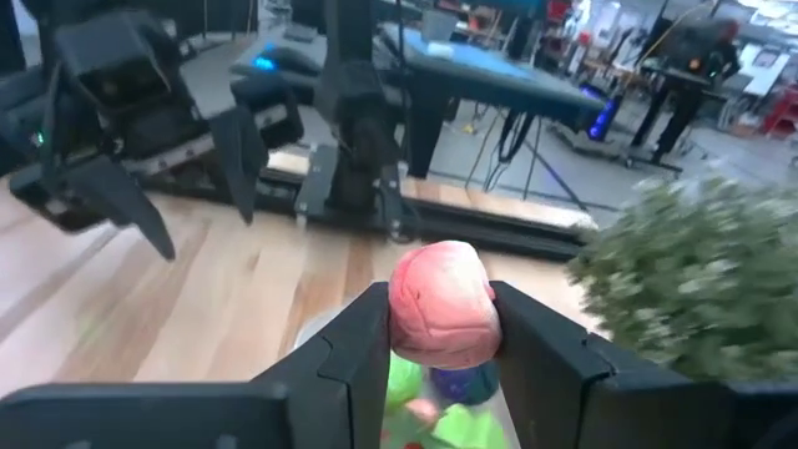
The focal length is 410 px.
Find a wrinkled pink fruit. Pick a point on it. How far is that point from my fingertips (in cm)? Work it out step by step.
Where the fingertips would meet: pixel (440, 296), depth: about 10.9 cm
Wrinkled pink fruit: pixel (444, 317), depth: about 9.2 cm
Forward = object depth - fingertip depth = 9.2 - 10.9 = -1.7 cm
Right of the fingertips: about -0.1 cm
Down from the fingertips: about 0.2 cm
Straight-line distance = sqrt(forward^2 + right^2 + down^2) = sqrt((-1.7)^2 + (-0.1)^2 + 0.2^2) = 1.7 cm
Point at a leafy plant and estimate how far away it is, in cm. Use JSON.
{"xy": [686, 272], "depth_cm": 21.3}
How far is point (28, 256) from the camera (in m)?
0.33
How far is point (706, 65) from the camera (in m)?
3.56
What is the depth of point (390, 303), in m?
0.10
